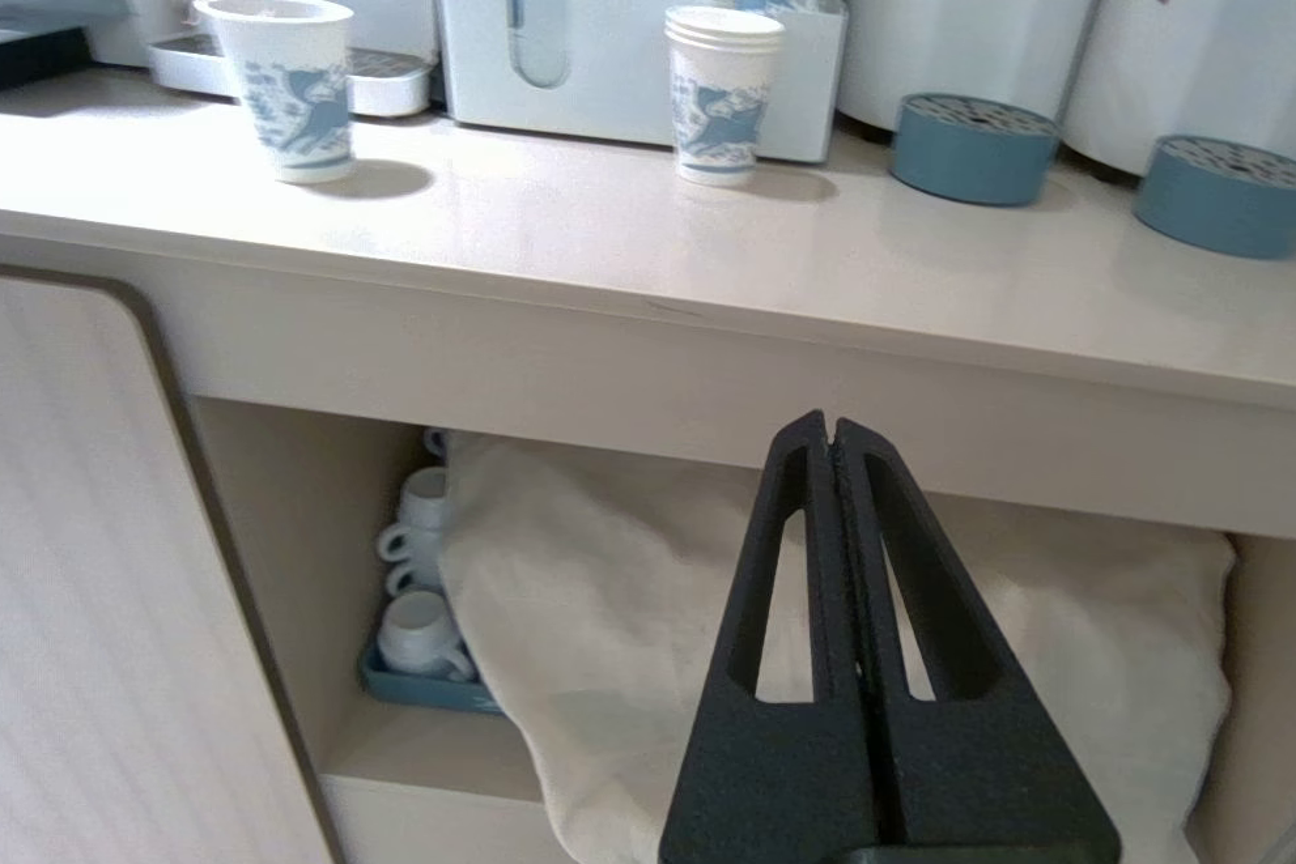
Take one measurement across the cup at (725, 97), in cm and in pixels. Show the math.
Physical size: about 6.2 cm
Opposite edges: (671, 90), (765, 103)
Size in the image = sqrt((765 - 671)^2 + (103 - 90)^2) = 95 px
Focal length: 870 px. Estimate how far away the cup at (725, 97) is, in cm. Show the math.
Distance = focal length * physical size / size in the image = 870 * 6.2 / 95 = 56.8 cm
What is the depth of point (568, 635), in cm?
74.7
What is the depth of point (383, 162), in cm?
55.8
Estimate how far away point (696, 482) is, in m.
0.781
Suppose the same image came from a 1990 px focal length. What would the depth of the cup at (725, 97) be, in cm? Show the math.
Distance = focal length * physical size / size in the image = 1990 * 6.2 / 95 = 129.9 cm
